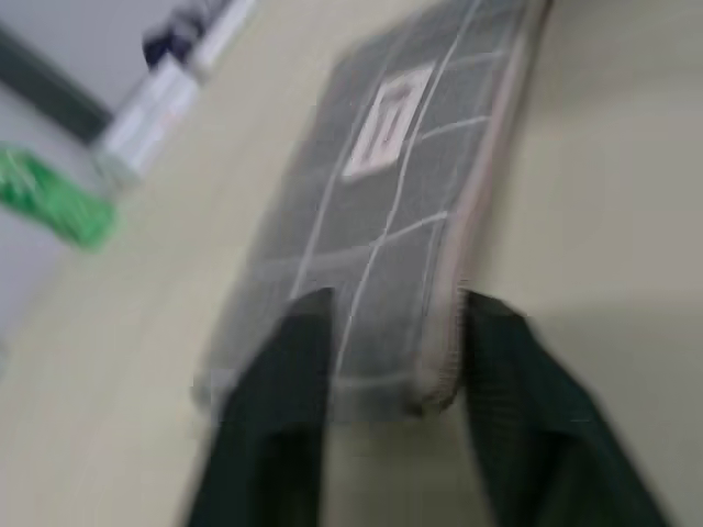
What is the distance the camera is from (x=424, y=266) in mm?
107

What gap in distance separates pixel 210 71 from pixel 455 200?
54.9 centimetres

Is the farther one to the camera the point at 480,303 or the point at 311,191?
the point at 311,191

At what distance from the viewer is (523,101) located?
142mm

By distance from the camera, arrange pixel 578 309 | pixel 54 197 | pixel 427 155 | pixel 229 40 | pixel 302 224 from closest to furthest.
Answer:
pixel 578 309 < pixel 427 155 < pixel 302 224 < pixel 54 197 < pixel 229 40

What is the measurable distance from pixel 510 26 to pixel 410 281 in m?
0.117

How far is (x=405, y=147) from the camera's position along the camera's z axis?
15.0 cm

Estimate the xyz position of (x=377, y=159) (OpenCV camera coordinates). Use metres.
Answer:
(0.010, -0.039, 0.159)

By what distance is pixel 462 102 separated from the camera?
148 mm

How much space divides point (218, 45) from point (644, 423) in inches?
26.43

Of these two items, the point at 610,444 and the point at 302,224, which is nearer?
the point at 610,444

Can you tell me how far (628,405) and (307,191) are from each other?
0.459 ft

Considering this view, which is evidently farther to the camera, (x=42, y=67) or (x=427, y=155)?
(x=42, y=67)

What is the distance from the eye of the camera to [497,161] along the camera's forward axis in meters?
0.130

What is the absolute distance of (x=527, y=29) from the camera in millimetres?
153

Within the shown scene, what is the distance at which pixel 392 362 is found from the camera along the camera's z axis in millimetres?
90

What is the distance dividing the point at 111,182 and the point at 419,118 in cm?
48.5

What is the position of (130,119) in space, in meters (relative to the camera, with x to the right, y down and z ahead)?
(-0.254, -0.170, 0.493)

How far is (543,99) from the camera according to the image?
13.0 centimetres

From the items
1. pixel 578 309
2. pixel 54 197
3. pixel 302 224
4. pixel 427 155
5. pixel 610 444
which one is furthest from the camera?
pixel 54 197

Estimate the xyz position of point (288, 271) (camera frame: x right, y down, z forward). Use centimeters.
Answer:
(-2.3, 0.2, 16.0)

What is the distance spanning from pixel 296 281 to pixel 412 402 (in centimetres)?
7.7

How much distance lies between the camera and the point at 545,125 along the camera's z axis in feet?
0.411
